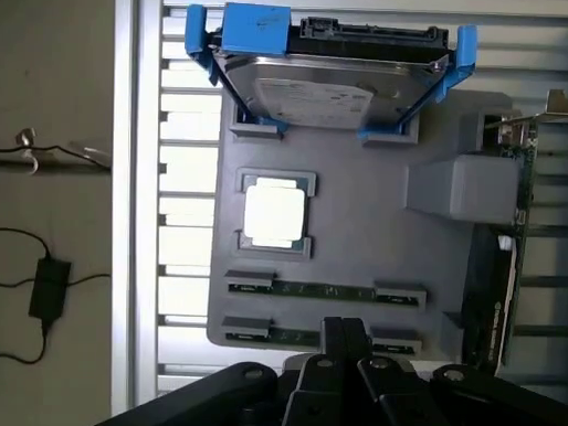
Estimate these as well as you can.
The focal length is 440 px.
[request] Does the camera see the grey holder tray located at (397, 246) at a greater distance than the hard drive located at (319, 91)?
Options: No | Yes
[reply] Yes
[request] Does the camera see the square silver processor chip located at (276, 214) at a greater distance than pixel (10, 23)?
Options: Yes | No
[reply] No
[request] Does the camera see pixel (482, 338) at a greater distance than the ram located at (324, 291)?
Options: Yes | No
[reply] No
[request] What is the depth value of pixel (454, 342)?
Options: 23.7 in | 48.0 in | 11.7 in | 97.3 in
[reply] 11.7 in
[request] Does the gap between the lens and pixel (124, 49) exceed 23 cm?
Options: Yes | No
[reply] Yes
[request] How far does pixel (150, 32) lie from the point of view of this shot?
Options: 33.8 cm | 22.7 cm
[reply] 33.8 cm
